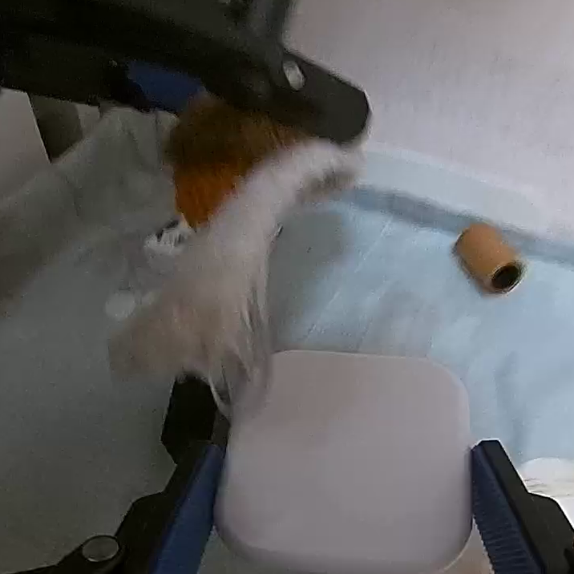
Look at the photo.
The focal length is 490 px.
Suppose the arm on whichever side of the frame is closer handles the brown cardboard tube at <487, 257>. Is that the right-side arm? Format: JSON
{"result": "yes"}
Which half of the frame is the worse place to drop a tool that must not touch the brown cardboard tube at <487, 257>, left or right? Format: JSON
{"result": "right"}
